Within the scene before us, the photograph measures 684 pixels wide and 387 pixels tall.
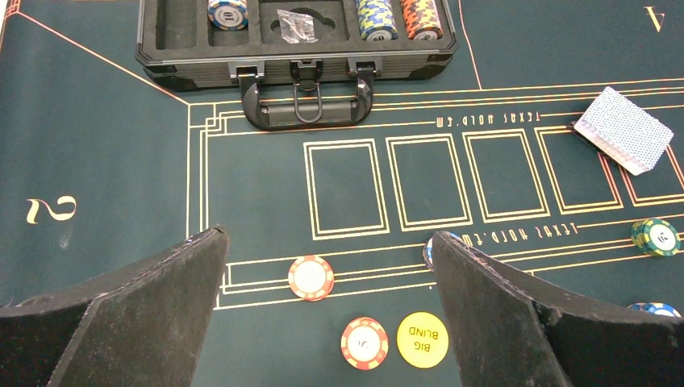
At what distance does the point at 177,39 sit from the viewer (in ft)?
1.220

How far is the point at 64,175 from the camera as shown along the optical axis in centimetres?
34.6

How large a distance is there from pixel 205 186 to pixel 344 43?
205 mm

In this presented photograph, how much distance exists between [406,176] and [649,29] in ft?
1.402

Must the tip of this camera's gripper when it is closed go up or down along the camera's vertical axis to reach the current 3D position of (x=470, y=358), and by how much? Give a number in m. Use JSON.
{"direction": "down", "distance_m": 0.032}

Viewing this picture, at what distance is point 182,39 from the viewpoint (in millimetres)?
372

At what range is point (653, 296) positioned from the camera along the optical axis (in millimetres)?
362

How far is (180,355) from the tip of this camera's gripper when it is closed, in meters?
0.069

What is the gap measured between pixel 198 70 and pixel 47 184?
186mm

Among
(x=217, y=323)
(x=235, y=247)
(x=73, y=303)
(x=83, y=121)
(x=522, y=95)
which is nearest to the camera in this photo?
(x=73, y=303)

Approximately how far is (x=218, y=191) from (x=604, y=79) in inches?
19.55

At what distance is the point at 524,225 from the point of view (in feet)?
1.228

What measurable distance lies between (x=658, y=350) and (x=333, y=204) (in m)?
0.320

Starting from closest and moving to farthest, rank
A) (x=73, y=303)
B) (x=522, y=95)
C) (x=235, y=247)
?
(x=73, y=303) → (x=235, y=247) → (x=522, y=95)

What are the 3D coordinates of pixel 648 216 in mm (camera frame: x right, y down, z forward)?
(349, 21, 391)

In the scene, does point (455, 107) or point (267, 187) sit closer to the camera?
point (267, 187)

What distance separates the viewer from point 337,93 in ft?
1.302

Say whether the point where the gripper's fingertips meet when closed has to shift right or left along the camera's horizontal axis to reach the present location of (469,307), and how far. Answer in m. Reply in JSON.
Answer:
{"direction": "right", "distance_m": 0.045}

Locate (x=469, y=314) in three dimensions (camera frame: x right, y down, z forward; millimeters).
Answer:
(39, 35, 105)

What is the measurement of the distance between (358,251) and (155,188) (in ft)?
0.704

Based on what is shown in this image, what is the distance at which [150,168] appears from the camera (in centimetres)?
35.7

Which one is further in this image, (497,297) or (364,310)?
(364,310)

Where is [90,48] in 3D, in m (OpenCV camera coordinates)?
(-0.283, -0.169, 0.392)

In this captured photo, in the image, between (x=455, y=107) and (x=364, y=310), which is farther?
(x=455, y=107)

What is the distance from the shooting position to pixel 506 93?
425 millimetres

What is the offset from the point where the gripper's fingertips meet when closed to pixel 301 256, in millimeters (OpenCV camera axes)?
(-33, 41, 194)

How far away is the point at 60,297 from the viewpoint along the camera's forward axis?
0.079 metres
